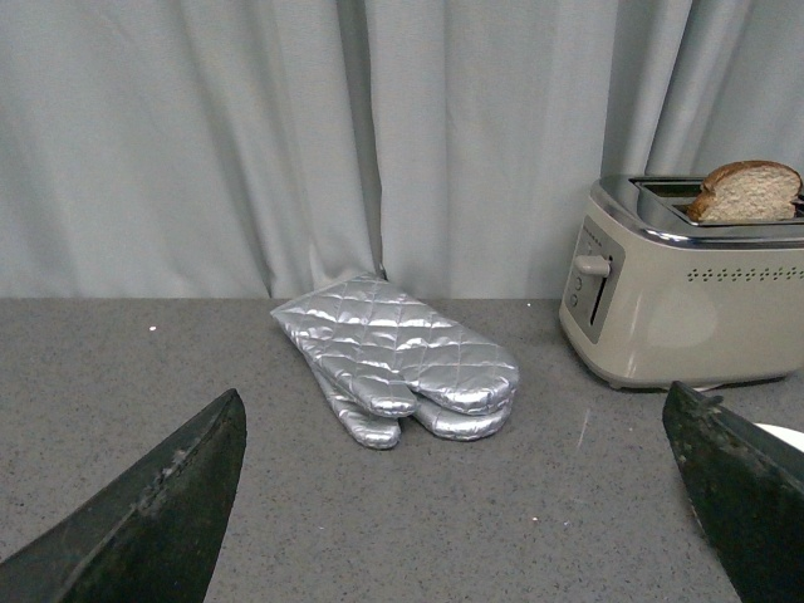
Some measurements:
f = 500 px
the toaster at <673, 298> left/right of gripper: right
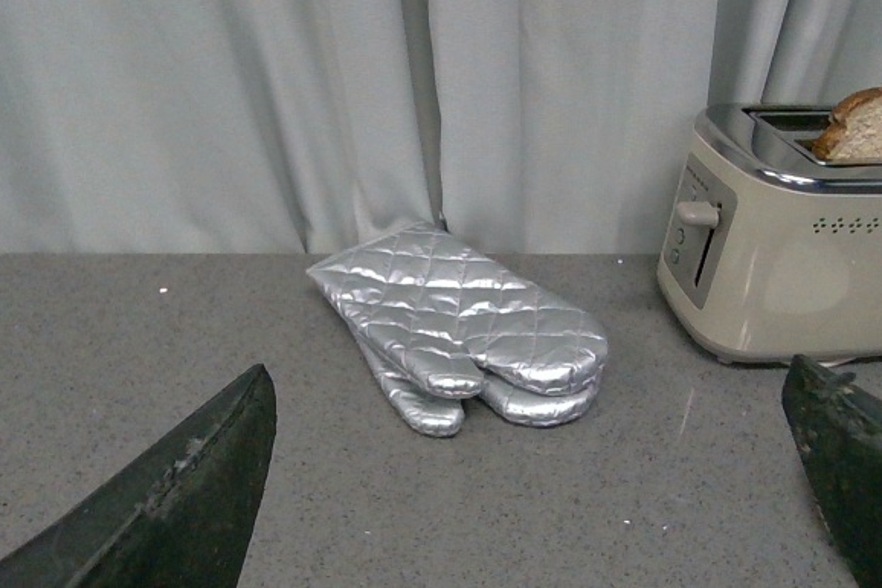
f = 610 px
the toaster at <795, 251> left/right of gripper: right
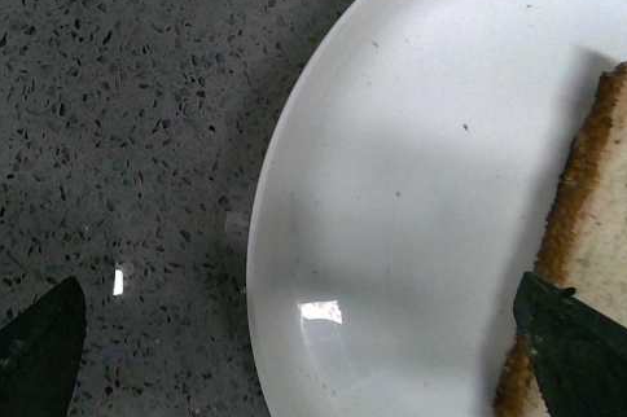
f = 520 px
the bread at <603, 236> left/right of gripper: right
